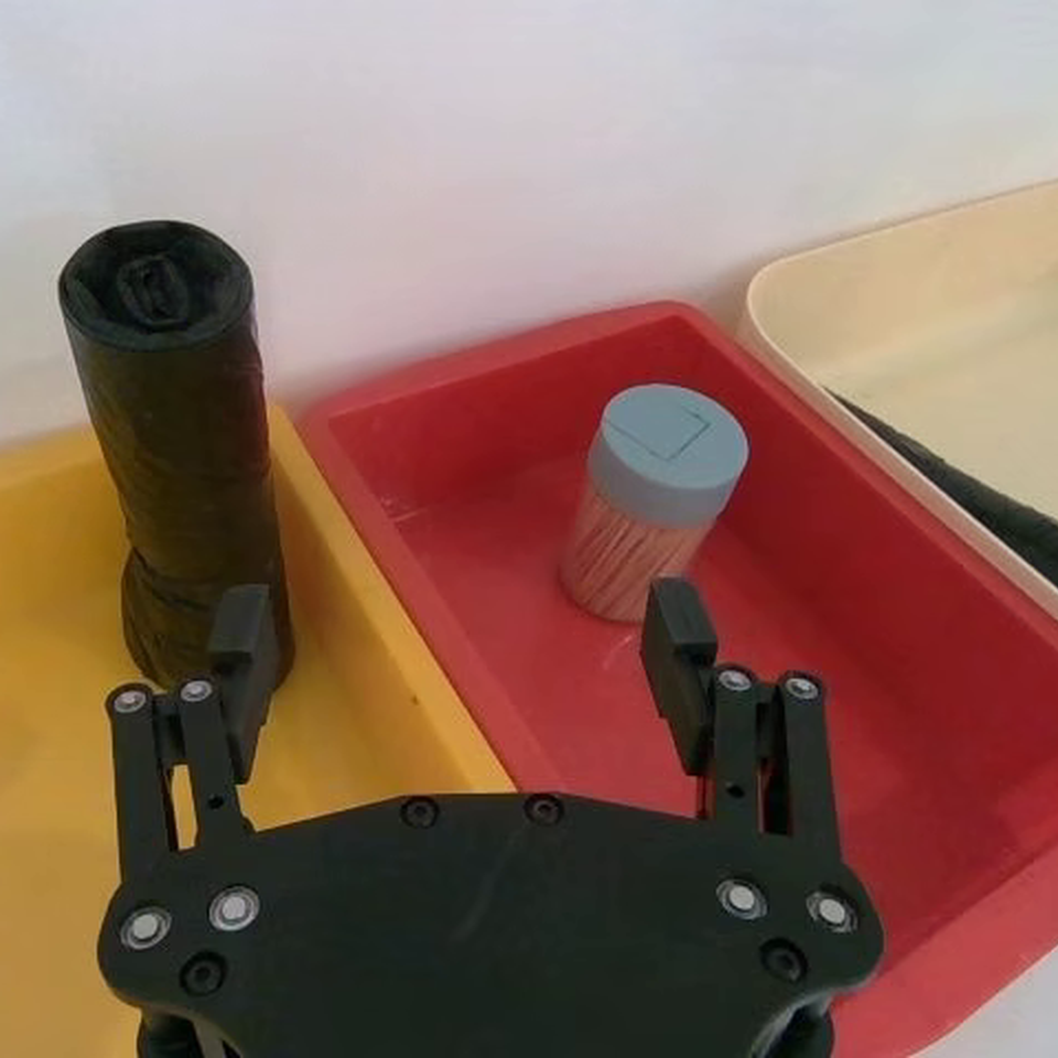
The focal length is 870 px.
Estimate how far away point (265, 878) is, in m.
0.11
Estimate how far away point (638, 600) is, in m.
0.33
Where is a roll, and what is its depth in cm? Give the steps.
Pixel: (175, 441)
Endpoints: (106, 462), (268, 443)
Size in the image = √((268 - 106)² + (462 - 443)²) = 163 px
Physical size ≈ 3.9 cm
Distance = focal length × physical size / size in the image = 870 × 3.9 / 163 = 20.8 cm
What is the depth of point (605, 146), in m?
0.31
